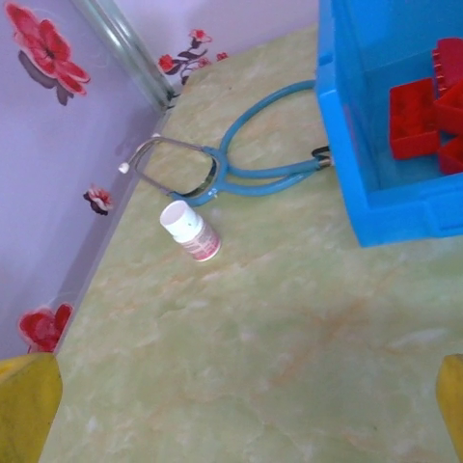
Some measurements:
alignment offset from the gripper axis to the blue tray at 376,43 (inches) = right 4.5, up 2.1
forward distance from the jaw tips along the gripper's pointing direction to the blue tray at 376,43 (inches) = 12.6
